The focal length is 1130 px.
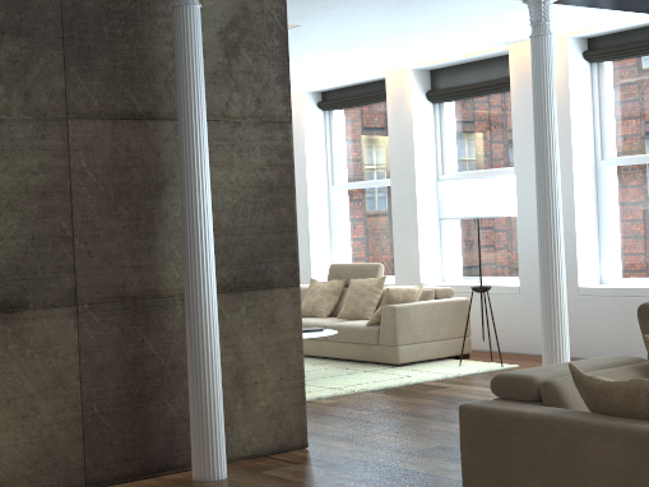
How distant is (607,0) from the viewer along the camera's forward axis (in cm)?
850

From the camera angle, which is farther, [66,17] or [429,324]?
[429,324]

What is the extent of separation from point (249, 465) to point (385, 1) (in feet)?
12.3

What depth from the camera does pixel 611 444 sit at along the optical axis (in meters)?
4.26

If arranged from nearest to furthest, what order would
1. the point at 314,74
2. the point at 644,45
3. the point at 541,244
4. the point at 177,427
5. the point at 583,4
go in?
the point at 177,427 < the point at 541,244 < the point at 583,4 < the point at 644,45 < the point at 314,74

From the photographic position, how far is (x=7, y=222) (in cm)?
571

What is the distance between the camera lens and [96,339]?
19.8 ft

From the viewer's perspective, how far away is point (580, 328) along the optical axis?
1082 centimetres

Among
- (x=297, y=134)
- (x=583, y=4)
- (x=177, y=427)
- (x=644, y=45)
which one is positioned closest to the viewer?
(x=177, y=427)

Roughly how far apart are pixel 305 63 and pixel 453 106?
1.91 metres

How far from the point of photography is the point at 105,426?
6.06 m

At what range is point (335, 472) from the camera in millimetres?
6272

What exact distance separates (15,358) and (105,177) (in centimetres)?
110

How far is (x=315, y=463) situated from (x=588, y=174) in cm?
542

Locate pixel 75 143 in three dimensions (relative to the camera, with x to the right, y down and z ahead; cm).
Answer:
(-133, -54, 598)

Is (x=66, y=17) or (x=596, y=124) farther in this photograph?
(x=596, y=124)

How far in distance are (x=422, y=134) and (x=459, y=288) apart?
5.75 feet

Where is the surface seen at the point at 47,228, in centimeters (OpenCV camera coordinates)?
(-146, -8, 586)

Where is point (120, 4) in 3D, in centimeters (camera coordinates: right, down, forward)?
(-113, -132, 617)

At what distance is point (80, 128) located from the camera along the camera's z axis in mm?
5999

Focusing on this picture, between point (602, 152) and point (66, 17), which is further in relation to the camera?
point (602, 152)

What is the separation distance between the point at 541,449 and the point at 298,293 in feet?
8.80

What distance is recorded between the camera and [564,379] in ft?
15.7
